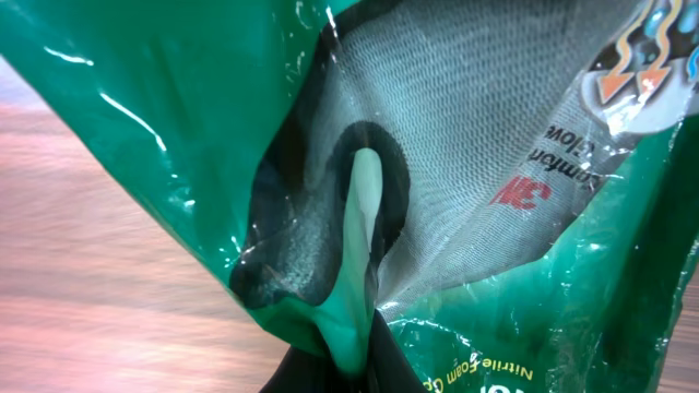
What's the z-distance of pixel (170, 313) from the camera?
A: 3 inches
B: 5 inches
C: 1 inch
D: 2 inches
B
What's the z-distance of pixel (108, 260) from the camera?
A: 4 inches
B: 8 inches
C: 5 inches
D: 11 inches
C
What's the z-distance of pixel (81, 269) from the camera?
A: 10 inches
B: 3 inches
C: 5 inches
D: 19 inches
C
